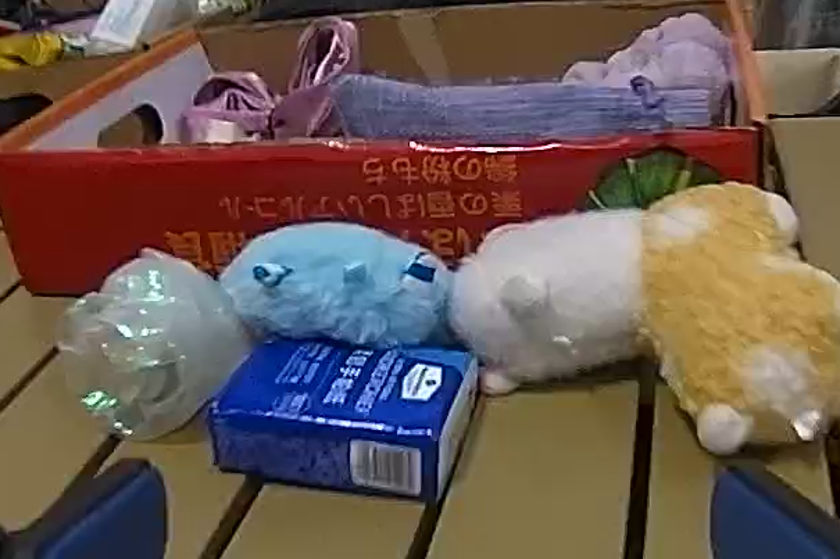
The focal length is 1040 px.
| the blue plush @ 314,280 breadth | 38 mm |
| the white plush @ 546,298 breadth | 61 mm |
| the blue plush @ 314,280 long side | 75 mm |
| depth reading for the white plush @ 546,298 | 322 mm |
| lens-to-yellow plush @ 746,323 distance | 280 mm |
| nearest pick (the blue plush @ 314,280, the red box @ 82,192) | The blue plush |
